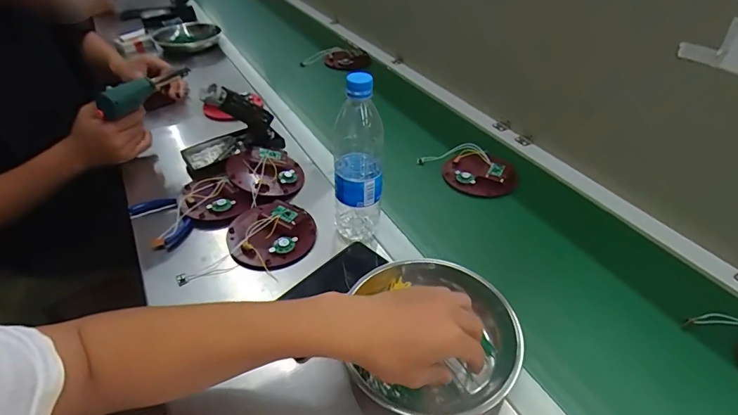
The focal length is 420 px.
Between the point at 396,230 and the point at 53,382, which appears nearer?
the point at 53,382

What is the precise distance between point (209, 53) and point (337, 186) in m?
0.849

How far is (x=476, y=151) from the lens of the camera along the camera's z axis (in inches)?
28.45

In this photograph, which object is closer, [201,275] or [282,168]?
[201,275]

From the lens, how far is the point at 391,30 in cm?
154.2

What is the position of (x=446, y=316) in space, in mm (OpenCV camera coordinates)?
(65, 91, 349)

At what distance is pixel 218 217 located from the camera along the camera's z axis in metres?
0.622

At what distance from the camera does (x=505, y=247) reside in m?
1.000

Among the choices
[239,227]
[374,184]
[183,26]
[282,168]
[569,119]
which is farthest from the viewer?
[569,119]

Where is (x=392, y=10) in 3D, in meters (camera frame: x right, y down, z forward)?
(0.082, -0.687, 1.453)

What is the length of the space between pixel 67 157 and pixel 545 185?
0.906 m

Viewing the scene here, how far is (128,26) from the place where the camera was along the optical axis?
1438 mm

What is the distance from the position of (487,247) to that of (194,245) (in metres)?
0.675

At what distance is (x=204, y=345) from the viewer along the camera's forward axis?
1.203 ft

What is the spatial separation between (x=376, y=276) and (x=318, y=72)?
30.15 inches

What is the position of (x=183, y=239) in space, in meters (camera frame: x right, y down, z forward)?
(-0.269, 0.046, 0.603)

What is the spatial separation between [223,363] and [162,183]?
56.3cm

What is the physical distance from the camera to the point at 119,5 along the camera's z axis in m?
1.637

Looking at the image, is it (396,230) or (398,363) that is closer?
(398,363)

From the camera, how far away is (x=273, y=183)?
66.5 cm

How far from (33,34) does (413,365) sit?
0.956 m

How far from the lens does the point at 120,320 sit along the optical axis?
1.189ft

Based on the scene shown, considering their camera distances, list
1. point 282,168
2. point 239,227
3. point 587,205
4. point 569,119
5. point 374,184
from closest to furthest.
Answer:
point 374,184 < point 239,227 < point 282,168 < point 587,205 < point 569,119
